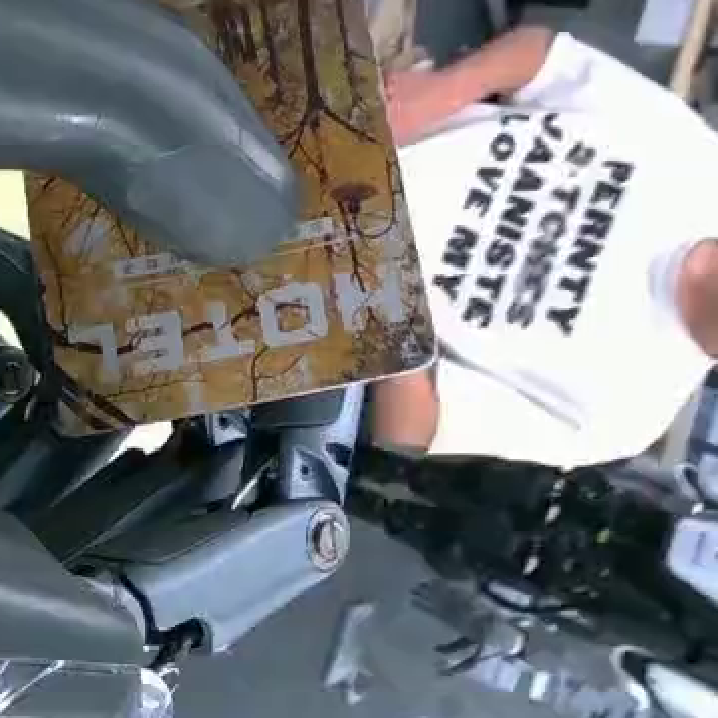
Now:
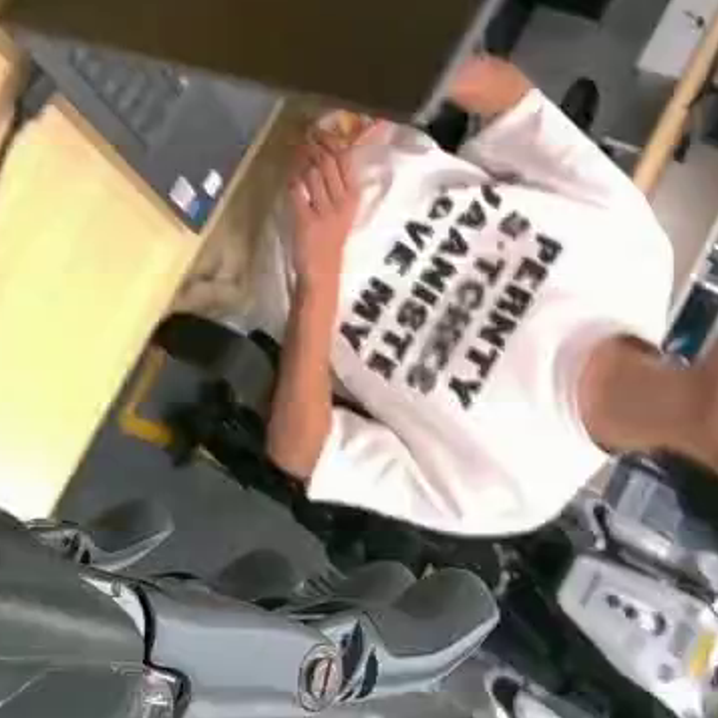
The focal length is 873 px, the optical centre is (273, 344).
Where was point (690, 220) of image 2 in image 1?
hidden
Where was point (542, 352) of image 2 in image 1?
[633, 268]
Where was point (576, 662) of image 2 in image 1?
[699, 625]
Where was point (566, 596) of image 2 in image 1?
[675, 560]
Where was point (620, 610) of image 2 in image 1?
out of view
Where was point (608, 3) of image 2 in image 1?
out of view
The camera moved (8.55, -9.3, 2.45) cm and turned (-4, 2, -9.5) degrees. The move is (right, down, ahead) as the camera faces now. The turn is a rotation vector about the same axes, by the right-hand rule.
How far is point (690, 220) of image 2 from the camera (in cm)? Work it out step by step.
Match in image 1: hidden, so can't triangulate
Depth by eye ≈ 303.5 cm
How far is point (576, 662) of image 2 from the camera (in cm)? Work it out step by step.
Match in image 1: (699, 625)
Lens distortion: small
With the camera's turn undone = (699, 625) rotated by (4, -2, 9.5) degrees = (608, 617)
Shift in y = 617 − 662 = -45 px
Pixels from centre = 617 − 344 = 273 px
Depth = (focal length × move down − pixels from centre × move ahead) ÷ shift = (873 × (-9.3) − 273 × 2.45) ÷ (-45) = (-8118.9 − 668.85) ÷ (-45) = -8787.75 ÷ (-45) = 195.3 cm
